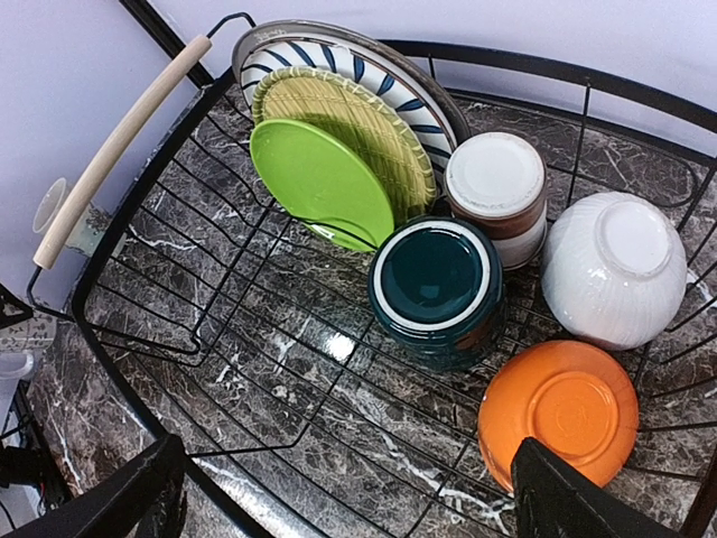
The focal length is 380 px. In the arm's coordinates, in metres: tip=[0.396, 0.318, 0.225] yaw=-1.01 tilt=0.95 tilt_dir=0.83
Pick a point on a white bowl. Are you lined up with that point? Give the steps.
White bowl: pixel (616, 263)
Going straight down, the gripper lands at: (446, 448)
Offset right in the image ≈ 0.129 m
Offset up in the image ≈ 0.095 m
Image right, in the arm's axes = (cos(yaw), sin(yaw)) = (cos(-1.01), sin(-1.01)) = (0.532, -0.847)
Image up, in the arm's axes = (-sin(yaw), cos(yaw)) = (0.847, 0.532)
Move = offset right · image right + offset up · image up = 0.129 · (0.532, -0.847) + 0.095 · (0.847, 0.532) = (0.149, -0.059) m
Goal = tip + move = (0.396, 0.318) + (0.149, -0.059) = (0.545, 0.259) m
Length of the move = √(0.149² + (-0.059)²) = 0.160 m
Lined up (within 0.02 m)? 0.160 ≥ 0.02, so no
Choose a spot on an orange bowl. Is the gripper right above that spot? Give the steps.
Orange bowl: pixel (560, 409)
Going straight down, the gripper lands at: (446, 448)
Offset right in the image ≈ 0.079 m
Offset up in the image ≈ 0.017 m
Image right, in the arm's axes = (cos(yaw), sin(yaw)) = (cos(-1.01), sin(-1.01)) = (0.532, -0.847)
Image up, in the arm's axes = (-sin(yaw), cos(yaw)) = (0.847, 0.532)
Move = offset right · image right + offset up · image up = 0.079 · (0.532, -0.847) + 0.017 · (0.847, 0.532) = (0.056, -0.058) m
Goal = tip + move = (0.396, 0.318) + (0.056, -0.058) = (0.452, 0.260) m
Length of the move = √(0.056² + (-0.058)²) = 0.081 m
Lined up (within 0.02 m)? 0.081 ≥ 0.02, so no
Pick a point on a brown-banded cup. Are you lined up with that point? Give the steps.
Brown-banded cup: pixel (495, 179)
Going straight down, the gripper lands at: (446, 448)
Offset right in the image ≈ 0.061 m
Offset up in the image ≈ 0.155 m
Image right, in the arm's axes = (cos(yaw), sin(yaw)) = (cos(-1.01), sin(-1.01)) = (0.532, -0.847)
Image up, in the arm's axes = (-sin(yaw), cos(yaw)) = (0.847, 0.532)
Move = offset right · image right + offset up · image up = 0.061 · (0.532, -0.847) + 0.155 · (0.847, 0.532) = (0.164, 0.031) m
Goal = tip + move = (0.396, 0.318) + (0.164, 0.031) = (0.560, 0.349) m
Length of the move = √(0.164² + 0.031²) = 0.167 m
Lined up (within 0.02 m)? 0.167 ≥ 0.02, so no
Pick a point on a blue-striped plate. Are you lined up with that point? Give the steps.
Blue-striped plate: pixel (336, 56)
Going straight down, the gripper lands at: (446, 448)
Offset right in the image ≈ -0.020 m
Offset up in the image ≈ 0.233 m
Image right, in the arm's axes = (cos(yaw), sin(yaw)) = (cos(-1.01), sin(-1.01)) = (0.532, -0.847)
Image up, in the arm's axes = (-sin(yaw), cos(yaw)) = (0.847, 0.532)
Move = offset right · image right + offset up · image up = -0.020 · (0.532, -0.847) + 0.233 · (0.847, 0.532) = (0.187, 0.141) m
Goal = tip + move = (0.396, 0.318) + (0.187, 0.141) = (0.583, 0.459) m
Length of the move = √(0.187² + 0.141²) = 0.234 m
Lined up (within 0.02 m)? 0.234 ≥ 0.02, so no
